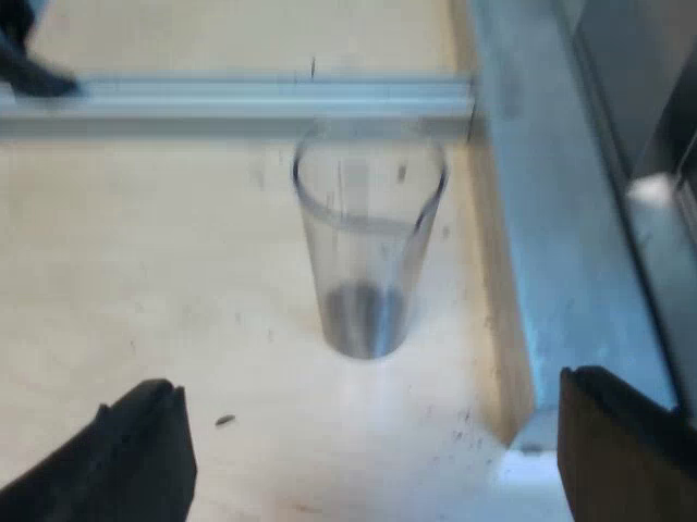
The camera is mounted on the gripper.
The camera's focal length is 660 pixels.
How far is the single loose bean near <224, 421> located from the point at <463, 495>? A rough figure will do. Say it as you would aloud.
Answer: one hundred two millimetres
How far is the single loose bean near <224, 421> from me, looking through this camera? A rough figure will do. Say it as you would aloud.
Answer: two hundred seventy-nine millimetres
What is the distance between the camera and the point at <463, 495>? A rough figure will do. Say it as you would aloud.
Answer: two hundred sixty-three millimetres
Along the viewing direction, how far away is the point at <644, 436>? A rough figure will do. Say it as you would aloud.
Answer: ninety-one millimetres
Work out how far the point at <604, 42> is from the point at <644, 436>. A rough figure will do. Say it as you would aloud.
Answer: two hundred eighty-seven millimetres
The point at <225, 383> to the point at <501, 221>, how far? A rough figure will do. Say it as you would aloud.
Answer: one hundred forty millimetres
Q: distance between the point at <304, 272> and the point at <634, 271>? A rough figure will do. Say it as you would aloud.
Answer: one hundred forty-nine millimetres
